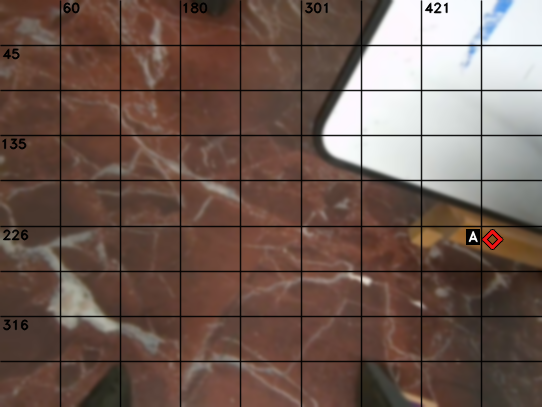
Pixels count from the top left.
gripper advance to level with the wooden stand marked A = 5.3 inches
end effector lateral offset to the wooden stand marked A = right by 7.0 inches
